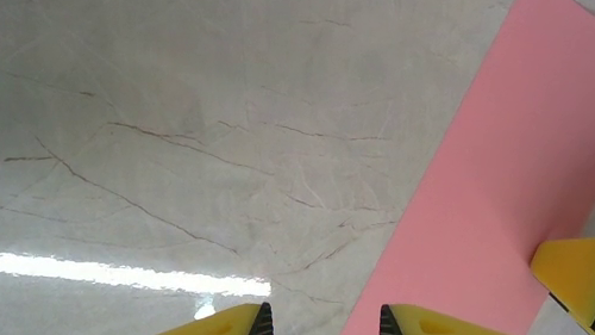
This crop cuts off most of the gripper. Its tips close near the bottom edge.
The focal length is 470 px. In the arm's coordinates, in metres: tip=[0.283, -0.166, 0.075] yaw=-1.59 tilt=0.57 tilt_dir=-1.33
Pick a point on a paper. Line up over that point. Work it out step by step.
Paper: pixel (507, 209)
Spot straight below the gripper: (221, 216)
Error right in the image: about 0.131 m
Error up in the image: about -0.027 m
Image right, in the arm's axes = (cos(yaw), sin(yaw)) = (cos(-1.59), sin(-1.59)) = (-0.019, -1.000)
Image up, in the arm's axes = (-sin(yaw), cos(yaw)) = (1.000, -0.019)
Move = error right * image right + error up * image up = 0.131 * (-0.019, -1.000) + (-0.027) * (1.000, -0.019) = (-0.029, -0.130) m
Goal = tip + move = (0.283, -0.166) + (-0.029, -0.130) = (0.254, -0.296) m
Distance to move = sqrt((-0.029)^2 + (-0.130)^2) = 0.133 m
Already lined up (within 0.02 m)? 0.133 >= 0.02, so no
